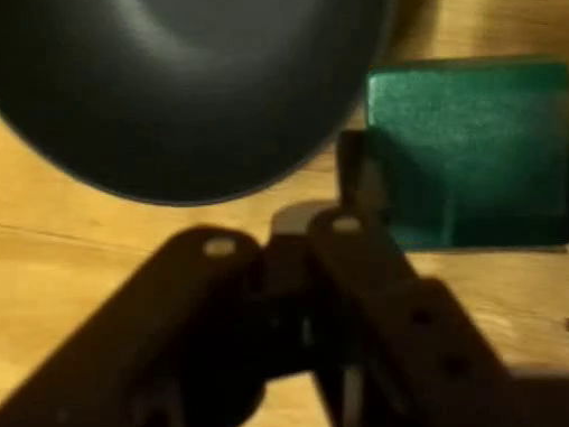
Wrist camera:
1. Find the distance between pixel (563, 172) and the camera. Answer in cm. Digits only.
15.9
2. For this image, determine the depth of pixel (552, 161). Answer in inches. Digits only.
6.3
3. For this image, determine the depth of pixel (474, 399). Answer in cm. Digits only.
8.0
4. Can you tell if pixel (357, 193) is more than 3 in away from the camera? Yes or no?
yes
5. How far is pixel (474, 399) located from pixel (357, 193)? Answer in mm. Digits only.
62
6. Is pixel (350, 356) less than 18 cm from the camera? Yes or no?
yes
